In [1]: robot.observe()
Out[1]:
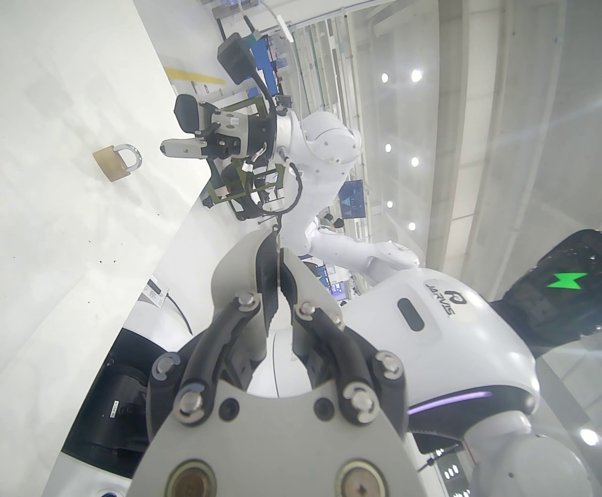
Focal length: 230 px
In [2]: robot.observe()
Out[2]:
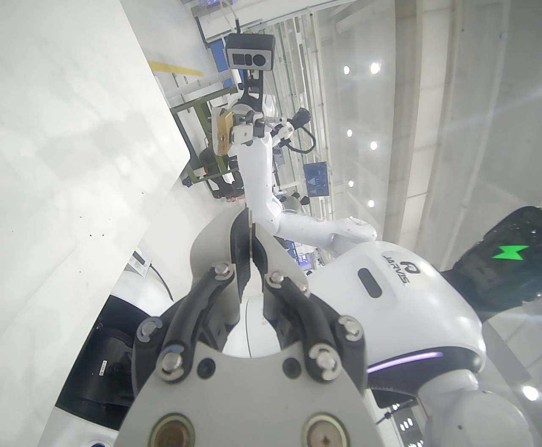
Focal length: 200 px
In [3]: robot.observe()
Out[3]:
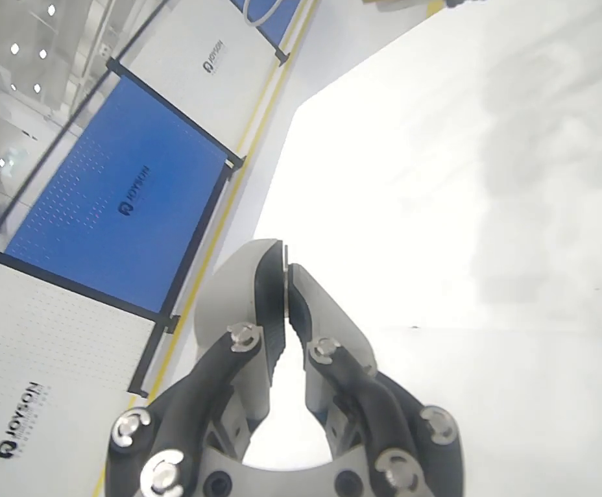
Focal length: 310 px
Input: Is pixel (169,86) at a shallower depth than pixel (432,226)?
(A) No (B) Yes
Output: (A) No
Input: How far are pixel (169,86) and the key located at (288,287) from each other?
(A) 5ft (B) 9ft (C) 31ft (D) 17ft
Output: (B) 9ft
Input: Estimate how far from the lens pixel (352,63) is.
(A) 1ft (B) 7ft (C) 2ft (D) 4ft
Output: (B) 7ft
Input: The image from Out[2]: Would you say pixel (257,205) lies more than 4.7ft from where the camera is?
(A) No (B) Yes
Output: (A) No
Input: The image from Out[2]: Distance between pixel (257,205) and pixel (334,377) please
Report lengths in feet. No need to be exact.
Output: 2ft
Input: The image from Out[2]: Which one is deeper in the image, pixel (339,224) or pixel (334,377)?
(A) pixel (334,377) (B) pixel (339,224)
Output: (B) pixel (339,224)
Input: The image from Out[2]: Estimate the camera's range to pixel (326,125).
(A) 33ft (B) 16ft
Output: (B) 16ft
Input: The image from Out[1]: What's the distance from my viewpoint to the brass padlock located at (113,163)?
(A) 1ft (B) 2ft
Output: (A) 1ft
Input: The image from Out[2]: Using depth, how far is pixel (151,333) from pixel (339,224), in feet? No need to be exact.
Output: 2ft
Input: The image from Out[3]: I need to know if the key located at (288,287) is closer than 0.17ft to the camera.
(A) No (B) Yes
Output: (A) No
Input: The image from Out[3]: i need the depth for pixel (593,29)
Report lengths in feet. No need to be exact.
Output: 1ft
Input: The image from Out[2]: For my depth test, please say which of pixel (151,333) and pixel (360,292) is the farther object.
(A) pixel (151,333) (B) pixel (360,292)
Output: (B) pixel (360,292)
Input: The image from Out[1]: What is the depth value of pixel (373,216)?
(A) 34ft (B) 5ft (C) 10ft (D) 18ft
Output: (D) 18ft
